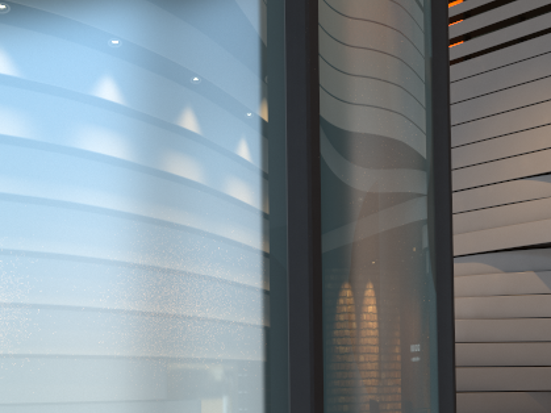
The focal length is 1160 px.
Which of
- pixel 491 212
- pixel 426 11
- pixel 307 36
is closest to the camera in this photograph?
pixel 307 36

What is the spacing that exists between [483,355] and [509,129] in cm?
182

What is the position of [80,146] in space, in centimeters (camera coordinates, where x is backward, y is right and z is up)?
(-95, -16, 5)

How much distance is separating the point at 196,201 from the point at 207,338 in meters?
0.12

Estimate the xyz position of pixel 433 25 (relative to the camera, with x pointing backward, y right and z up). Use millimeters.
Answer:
(-1781, 237, 269)

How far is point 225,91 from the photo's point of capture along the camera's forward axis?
1.09m

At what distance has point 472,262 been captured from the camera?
9.22m

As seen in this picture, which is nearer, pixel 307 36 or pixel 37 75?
pixel 37 75

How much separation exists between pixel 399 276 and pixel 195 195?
17.8 inches

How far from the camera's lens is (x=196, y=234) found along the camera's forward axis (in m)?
1.04

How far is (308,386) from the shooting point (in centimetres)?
112

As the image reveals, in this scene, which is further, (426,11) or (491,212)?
(491,212)

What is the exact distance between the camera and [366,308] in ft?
4.27

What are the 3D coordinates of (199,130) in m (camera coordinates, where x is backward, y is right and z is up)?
(-1.06, -0.07, 0.07)

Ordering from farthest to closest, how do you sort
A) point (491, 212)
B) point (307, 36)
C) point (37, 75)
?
point (491, 212), point (307, 36), point (37, 75)

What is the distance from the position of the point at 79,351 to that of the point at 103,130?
0.61 ft

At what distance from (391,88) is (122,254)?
572 millimetres

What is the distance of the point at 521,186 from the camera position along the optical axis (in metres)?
8.94

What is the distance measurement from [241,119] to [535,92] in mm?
8072

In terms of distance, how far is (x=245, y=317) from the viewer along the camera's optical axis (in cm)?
108

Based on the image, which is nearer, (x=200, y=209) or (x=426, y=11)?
(x=200, y=209)

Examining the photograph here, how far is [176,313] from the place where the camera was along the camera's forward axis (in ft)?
3.31

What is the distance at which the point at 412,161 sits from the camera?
5.00 ft
